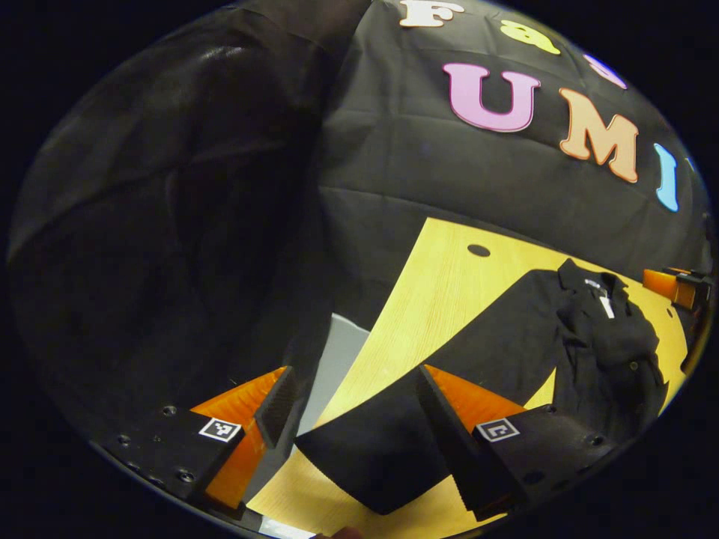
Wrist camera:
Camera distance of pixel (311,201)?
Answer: roughly 78.3 cm
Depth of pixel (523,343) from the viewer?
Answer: roughly 23.8 cm
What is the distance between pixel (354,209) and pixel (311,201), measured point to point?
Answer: roughly 16.4 cm
